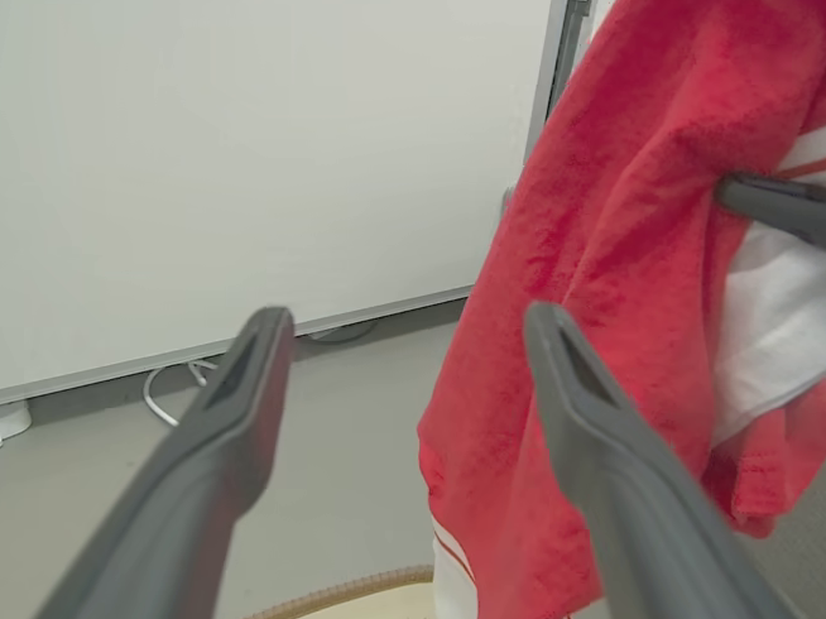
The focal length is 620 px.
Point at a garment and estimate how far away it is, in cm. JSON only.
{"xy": [739, 77], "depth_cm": 15.9}
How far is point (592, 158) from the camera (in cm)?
20.1
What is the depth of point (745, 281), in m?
0.17
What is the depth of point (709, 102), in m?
0.16
